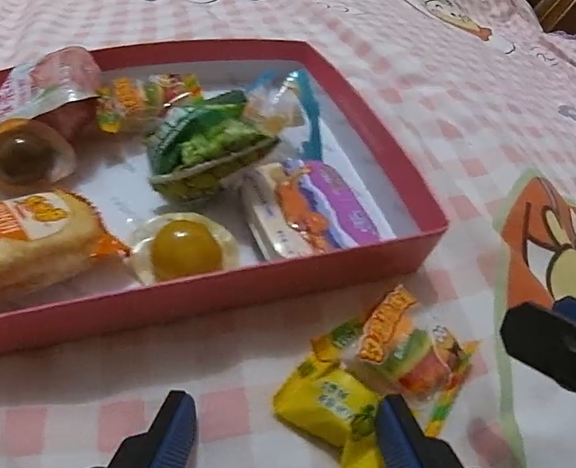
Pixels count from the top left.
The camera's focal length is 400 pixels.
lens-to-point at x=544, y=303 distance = 0.169 metres.
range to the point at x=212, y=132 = 0.162 metres.
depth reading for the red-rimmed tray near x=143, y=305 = 0.118 metres.
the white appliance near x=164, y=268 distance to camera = White appliance not visible.
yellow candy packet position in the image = x=333, y=400
